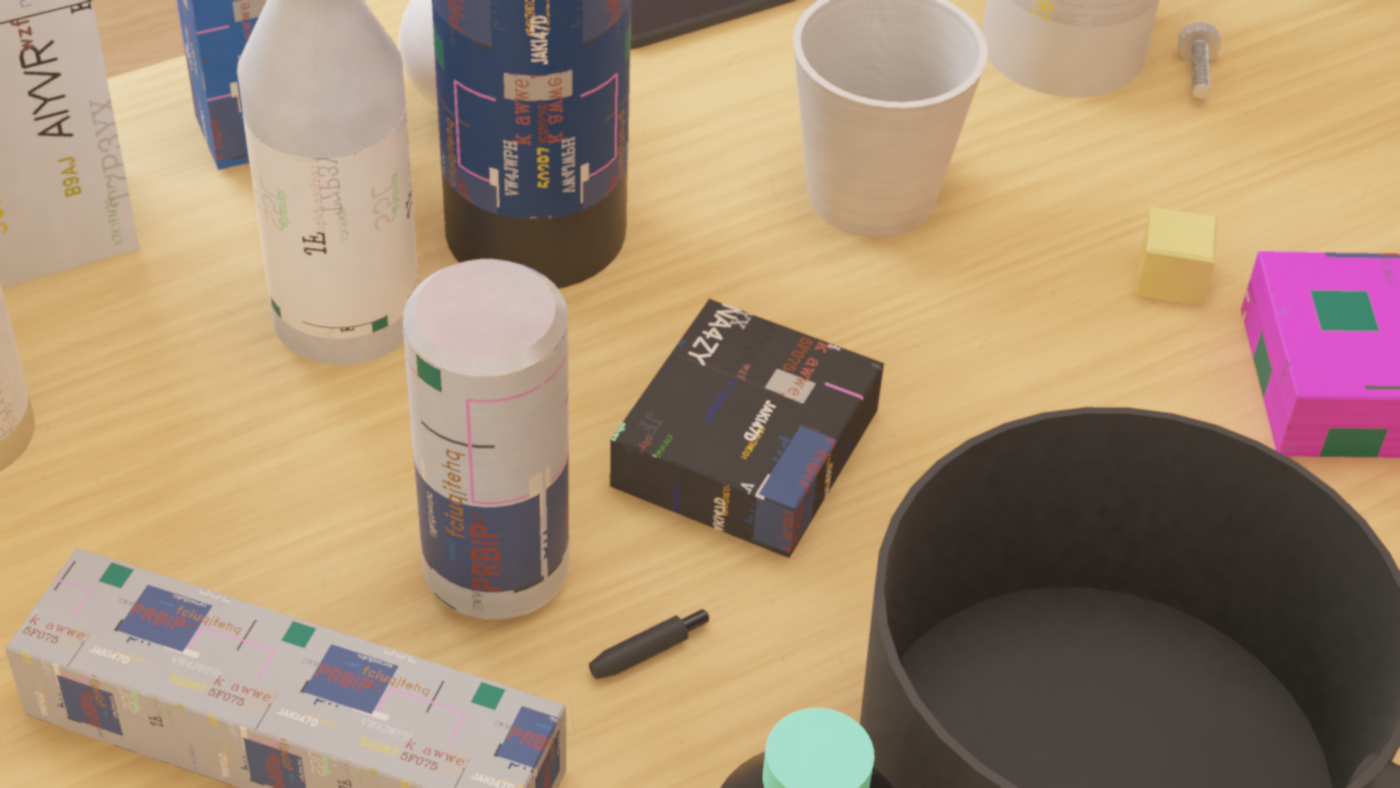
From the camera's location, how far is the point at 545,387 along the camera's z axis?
738mm

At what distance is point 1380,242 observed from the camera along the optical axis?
972 mm

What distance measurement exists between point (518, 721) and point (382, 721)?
4.4cm

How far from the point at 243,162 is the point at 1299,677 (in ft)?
1.59

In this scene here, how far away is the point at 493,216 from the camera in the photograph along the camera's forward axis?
0.91 m

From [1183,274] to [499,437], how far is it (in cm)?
32.7

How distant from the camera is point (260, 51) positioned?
31.82 inches

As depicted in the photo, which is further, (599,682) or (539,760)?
(599,682)

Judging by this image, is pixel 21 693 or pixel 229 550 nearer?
pixel 21 693

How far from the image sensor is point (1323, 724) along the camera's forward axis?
2.577 ft

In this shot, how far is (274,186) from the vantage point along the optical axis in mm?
839

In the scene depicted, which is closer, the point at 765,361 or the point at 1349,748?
the point at 1349,748

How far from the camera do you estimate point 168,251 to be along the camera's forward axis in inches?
37.02

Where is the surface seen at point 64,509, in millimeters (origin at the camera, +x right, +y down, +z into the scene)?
(-234, 43, 845)

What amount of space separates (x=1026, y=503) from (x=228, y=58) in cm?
37.9

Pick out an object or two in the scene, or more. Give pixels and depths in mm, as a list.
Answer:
- cup (881, 142): 913 mm

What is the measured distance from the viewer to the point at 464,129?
0.88 meters

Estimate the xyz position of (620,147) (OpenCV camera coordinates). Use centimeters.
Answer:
(-3.1, -9.8, 90.7)
